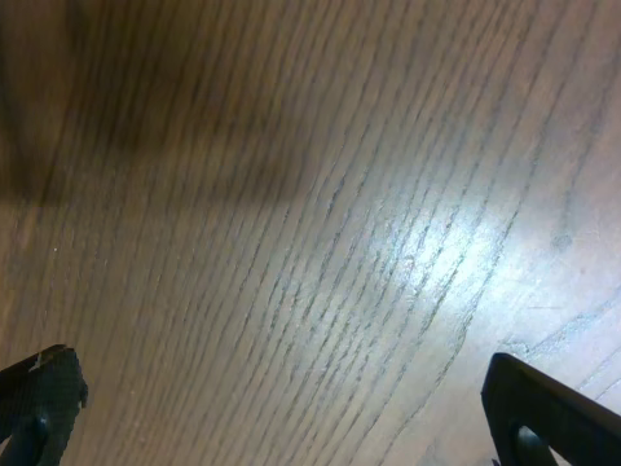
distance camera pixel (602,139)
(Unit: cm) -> around 15.2 centimeters
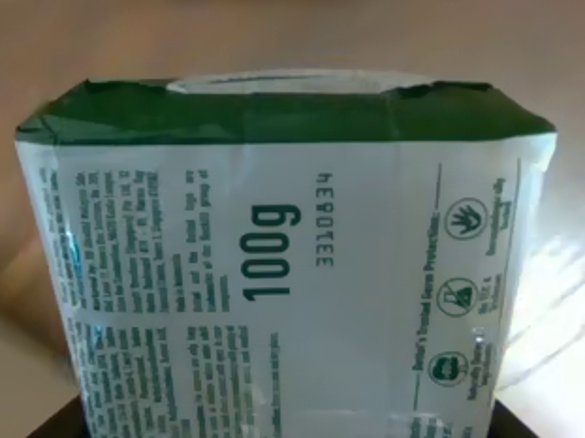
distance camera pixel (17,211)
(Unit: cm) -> around 22.0 centimeters
